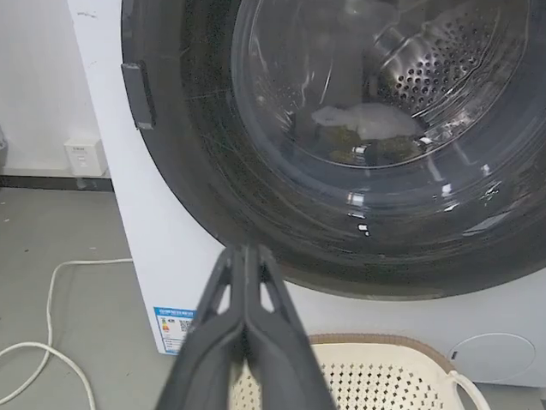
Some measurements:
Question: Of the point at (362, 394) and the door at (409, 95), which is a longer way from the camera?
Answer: The point at (362, 394).

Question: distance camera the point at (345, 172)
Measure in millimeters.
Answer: About 488 mm.

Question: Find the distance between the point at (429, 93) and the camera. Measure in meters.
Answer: About 0.439 m.

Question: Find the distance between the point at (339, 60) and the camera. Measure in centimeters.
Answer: About 43.0 cm.

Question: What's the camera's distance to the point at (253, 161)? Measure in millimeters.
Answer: About 456 mm.

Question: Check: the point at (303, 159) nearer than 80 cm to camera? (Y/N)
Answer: Y.

